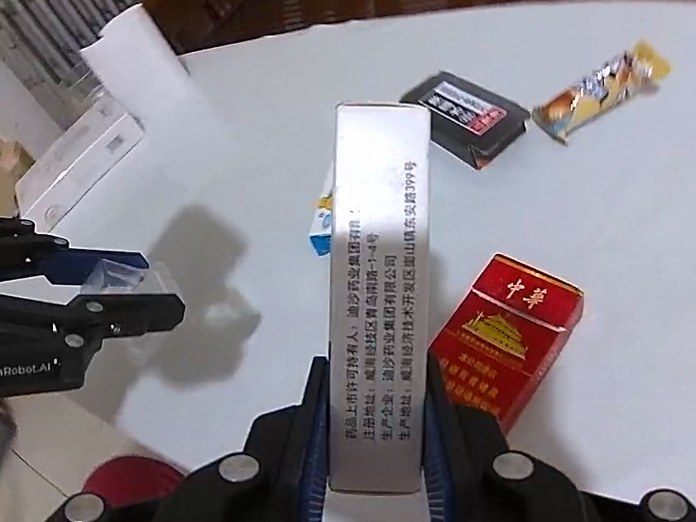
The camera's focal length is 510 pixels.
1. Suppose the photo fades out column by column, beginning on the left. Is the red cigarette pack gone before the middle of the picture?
no
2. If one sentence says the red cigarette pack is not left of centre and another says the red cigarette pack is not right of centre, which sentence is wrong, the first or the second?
the second
